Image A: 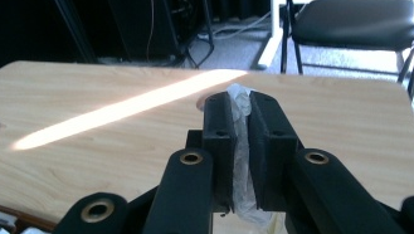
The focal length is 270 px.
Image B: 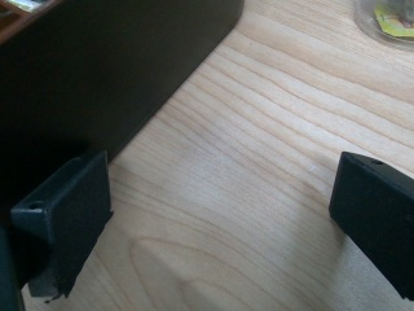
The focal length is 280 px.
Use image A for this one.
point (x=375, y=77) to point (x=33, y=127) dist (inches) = 51.6
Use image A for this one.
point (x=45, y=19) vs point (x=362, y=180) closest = point (x=362, y=180)
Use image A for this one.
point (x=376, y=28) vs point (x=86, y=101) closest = point (x=86, y=101)
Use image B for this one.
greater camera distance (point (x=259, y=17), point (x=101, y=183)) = point (x=259, y=17)
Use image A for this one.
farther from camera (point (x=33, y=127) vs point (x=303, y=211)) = point (x=33, y=127)
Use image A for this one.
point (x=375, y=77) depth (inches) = 47.7
